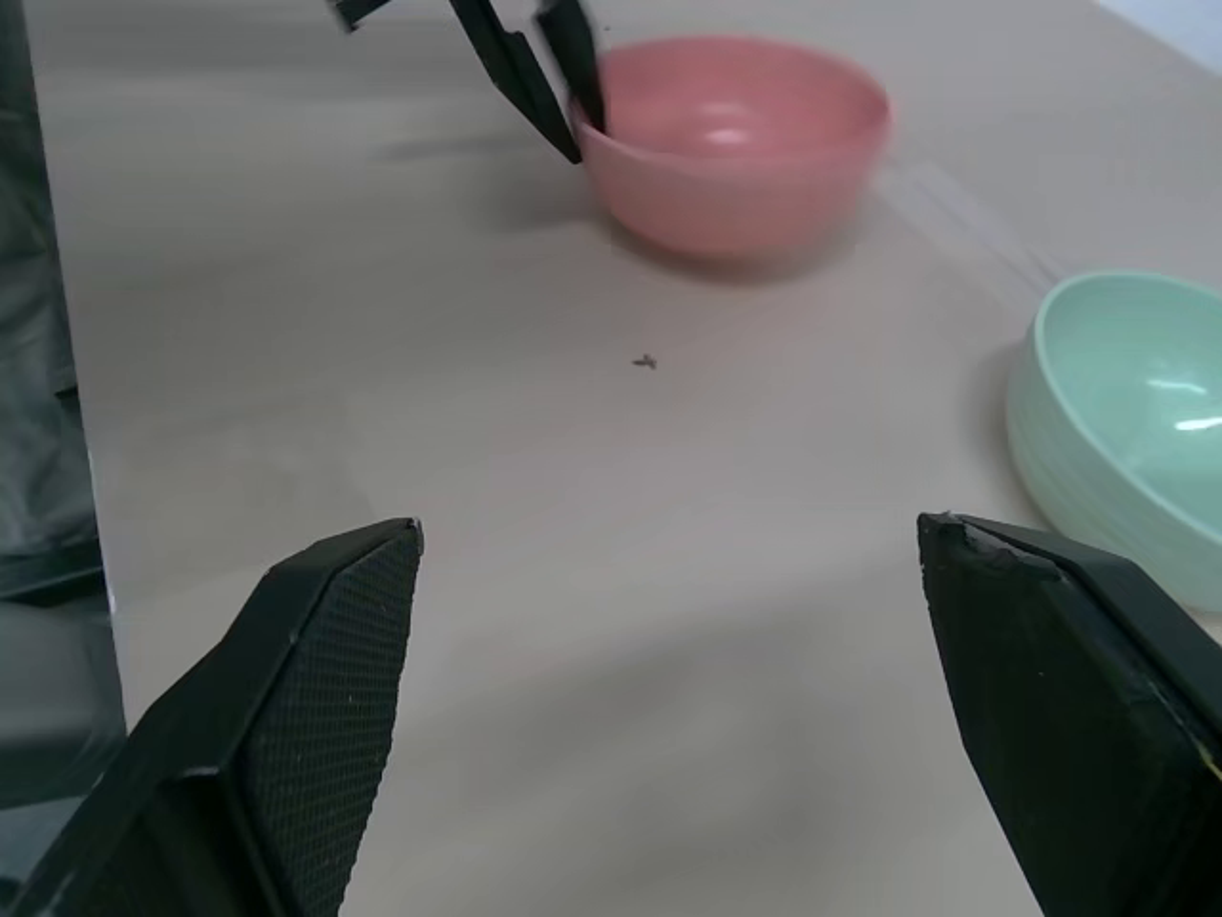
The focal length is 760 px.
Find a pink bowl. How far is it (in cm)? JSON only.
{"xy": [745, 142], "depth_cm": 35.8}
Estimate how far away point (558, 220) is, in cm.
32.5
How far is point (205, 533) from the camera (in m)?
0.223
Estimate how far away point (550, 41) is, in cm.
28.0
